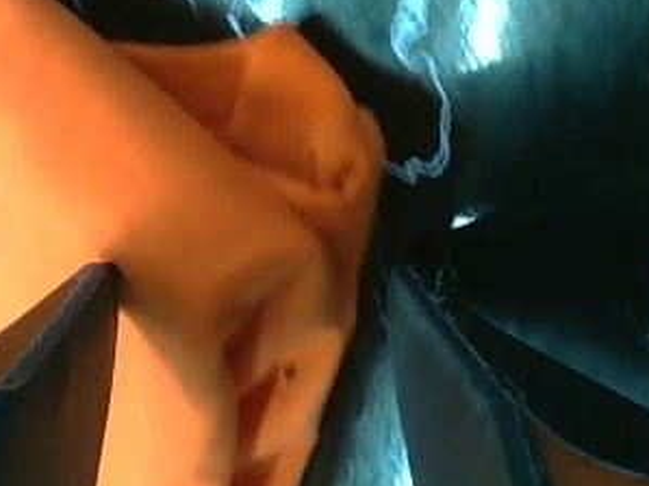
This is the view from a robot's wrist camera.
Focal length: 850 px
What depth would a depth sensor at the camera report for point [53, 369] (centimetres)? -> 10.0 centimetres
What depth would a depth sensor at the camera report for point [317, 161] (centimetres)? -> 14.1 centimetres
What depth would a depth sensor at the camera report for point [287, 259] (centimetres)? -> 13.9 centimetres
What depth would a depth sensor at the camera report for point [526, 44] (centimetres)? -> 12.3 centimetres
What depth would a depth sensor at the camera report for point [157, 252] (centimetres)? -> 14.2 centimetres
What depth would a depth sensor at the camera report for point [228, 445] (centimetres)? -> 15.6 centimetres
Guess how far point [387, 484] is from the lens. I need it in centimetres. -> 18.1 centimetres
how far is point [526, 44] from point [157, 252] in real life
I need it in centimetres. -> 6.8 centimetres
